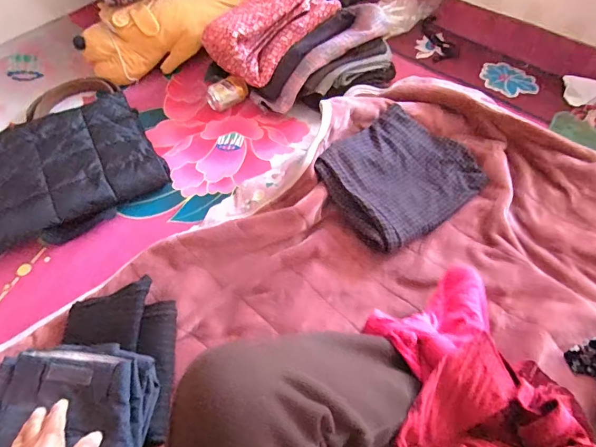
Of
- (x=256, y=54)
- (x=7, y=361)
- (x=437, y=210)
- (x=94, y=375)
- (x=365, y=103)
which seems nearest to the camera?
(x=94, y=375)

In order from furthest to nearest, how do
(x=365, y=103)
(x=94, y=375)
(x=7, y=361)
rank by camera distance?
(x=365, y=103)
(x=7, y=361)
(x=94, y=375)

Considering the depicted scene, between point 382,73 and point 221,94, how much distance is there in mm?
406

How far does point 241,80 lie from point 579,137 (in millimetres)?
814

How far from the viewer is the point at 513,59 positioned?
3.714 feet

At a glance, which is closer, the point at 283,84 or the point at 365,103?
the point at 365,103

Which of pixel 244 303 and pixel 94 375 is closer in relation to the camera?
pixel 94 375

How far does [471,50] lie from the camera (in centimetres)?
117.1

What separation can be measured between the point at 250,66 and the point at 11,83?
673mm

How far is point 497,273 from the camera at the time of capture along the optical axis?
71.5cm

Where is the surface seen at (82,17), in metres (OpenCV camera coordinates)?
(-0.610, -0.584, 1.170)

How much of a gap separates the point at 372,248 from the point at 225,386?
0.470 m

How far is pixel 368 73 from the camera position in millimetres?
1017

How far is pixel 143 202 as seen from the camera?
2.846ft

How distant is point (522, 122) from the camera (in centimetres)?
84.9

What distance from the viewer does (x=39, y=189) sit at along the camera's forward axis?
82.0 cm

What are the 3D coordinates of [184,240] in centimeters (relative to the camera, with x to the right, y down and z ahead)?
(-20.6, 3.0, 74.8)

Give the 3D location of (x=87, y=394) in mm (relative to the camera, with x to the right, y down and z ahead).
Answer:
(-289, 235, 567)

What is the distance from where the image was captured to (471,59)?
115.7cm

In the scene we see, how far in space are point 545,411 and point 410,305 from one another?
266mm

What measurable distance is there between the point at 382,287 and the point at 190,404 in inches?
17.42

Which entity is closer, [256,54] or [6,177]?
[6,177]

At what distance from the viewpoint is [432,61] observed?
3.806 ft
